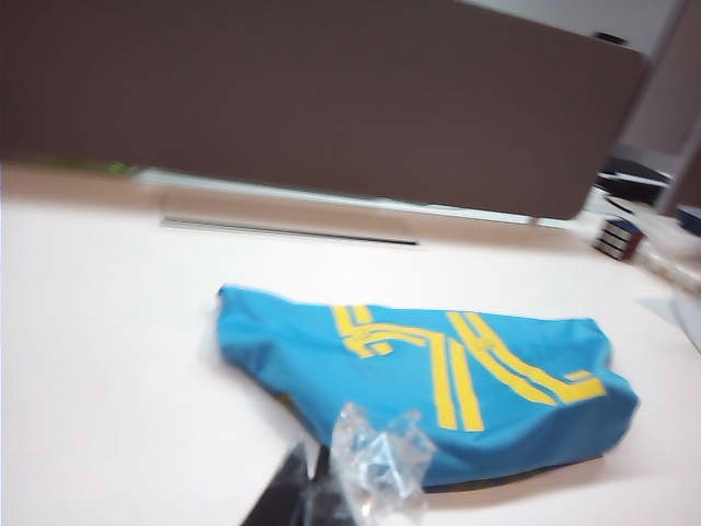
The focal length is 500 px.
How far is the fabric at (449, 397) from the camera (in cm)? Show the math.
True size ≈ 33.5 cm
Edge pixels: (256, 379), (632, 414)
Size in the image = √((632 − 256)² + (414 − 379)²) = 378 px
Depth = focal length × true size / size in the image = 500 × 33.5 / 378 = 44.3 cm
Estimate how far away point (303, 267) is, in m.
0.626
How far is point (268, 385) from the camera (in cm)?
41.6
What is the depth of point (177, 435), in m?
0.365
